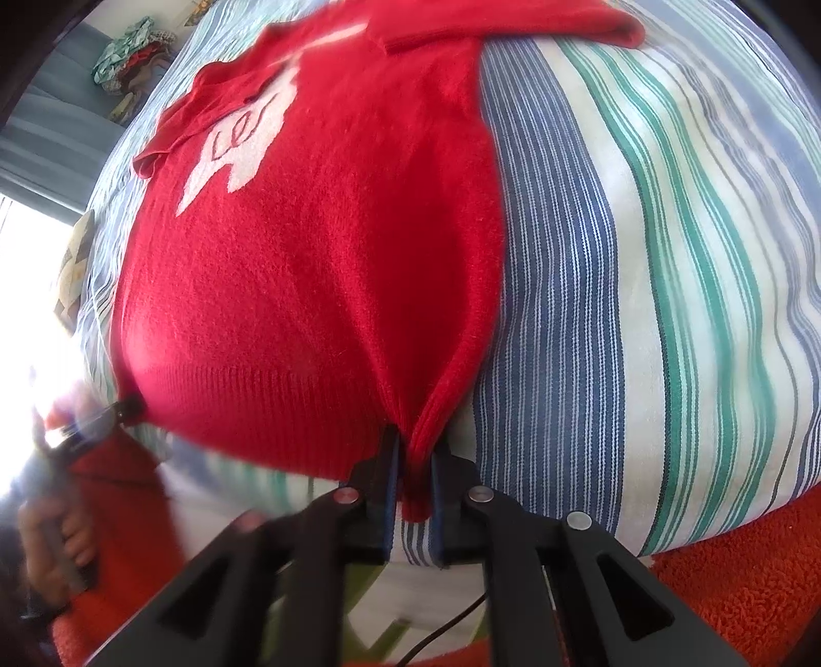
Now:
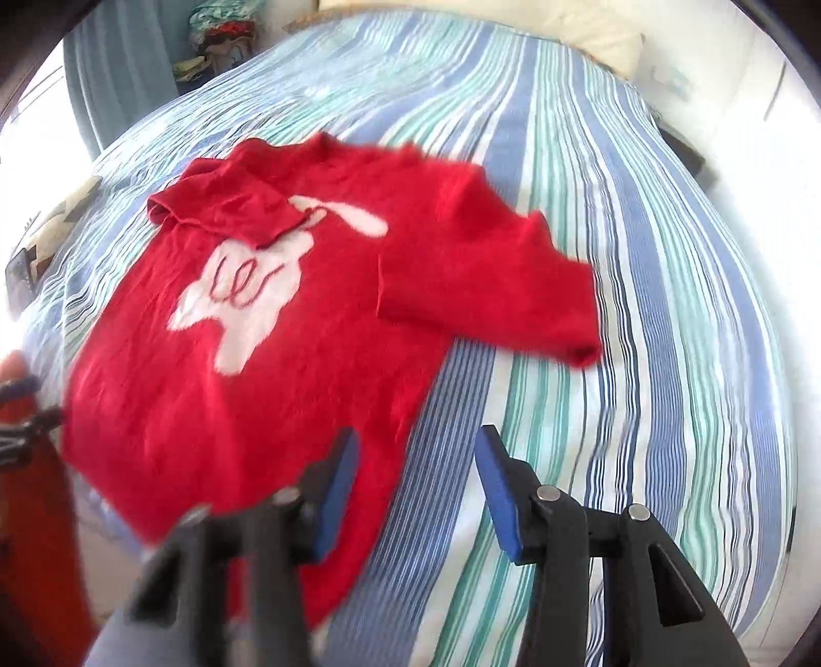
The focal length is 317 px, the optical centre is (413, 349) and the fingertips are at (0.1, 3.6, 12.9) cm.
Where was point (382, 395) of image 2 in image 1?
[425, 87]
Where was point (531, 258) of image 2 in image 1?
out of view
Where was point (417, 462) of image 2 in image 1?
[507, 133]
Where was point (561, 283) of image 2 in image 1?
out of view
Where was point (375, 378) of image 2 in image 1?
[410, 82]
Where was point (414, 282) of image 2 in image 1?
[412, 24]
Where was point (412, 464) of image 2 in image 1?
[502, 136]
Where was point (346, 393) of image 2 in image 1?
[380, 107]
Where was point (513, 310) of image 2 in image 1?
[528, 7]
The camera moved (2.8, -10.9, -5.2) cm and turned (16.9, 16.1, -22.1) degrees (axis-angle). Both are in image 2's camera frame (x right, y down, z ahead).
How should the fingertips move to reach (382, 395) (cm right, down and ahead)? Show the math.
Match in image 1: (425, 87)
Lens distortion: too large to triangulate
Estimated depth ~ 19.8 cm
Right of the camera = (x - centre x) * depth / focal length = (382 - 413) * 19.8 / 317 = -1.9 cm
Down from the camera = (y - centre y) * depth / focal length = (395 - 349) * 19.8 / 317 = 2.9 cm
Offset = (right, down, depth) - fingertips = (-1.9, 2.9, 19.8) - (0.1, 3.6, 12.9) = (-2.0, -0.7, 6.9) cm
Between the fingers? no
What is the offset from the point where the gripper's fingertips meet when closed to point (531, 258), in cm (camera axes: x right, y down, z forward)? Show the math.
Match in image 1: out of view, so can't triangulate
Estimated depth ~ 24.0 cm
Right of the camera ~ 9.7 cm
Down from the camera ~ -7.5 cm
Offset = (right, down, depth) - fingertips = (9.7, -7.5, 24.0) - (0.1, 3.6, 12.9) = (9.6, -11.1, 11.1) cm
Between the fingers? no
